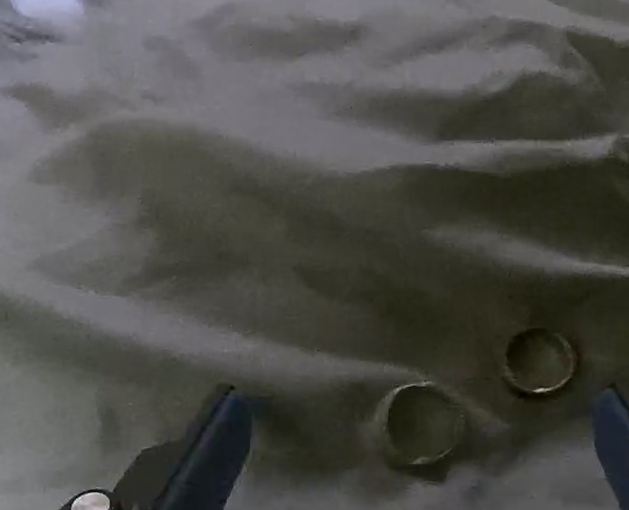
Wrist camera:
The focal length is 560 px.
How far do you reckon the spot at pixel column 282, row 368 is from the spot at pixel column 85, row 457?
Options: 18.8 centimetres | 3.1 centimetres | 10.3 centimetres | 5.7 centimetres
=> 5.7 centimetres
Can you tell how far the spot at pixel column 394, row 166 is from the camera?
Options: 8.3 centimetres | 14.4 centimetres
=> 14.4 centimetres
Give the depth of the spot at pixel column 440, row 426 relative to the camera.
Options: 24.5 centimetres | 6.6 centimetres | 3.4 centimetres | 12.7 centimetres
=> 12.7 centimetres
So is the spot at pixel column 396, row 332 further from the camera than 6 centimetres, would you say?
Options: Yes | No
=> Yes
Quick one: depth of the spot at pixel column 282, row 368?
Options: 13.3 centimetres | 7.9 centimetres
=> 13.3 centimetres
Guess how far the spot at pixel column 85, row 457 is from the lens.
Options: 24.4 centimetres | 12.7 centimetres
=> 12.7 centimetres
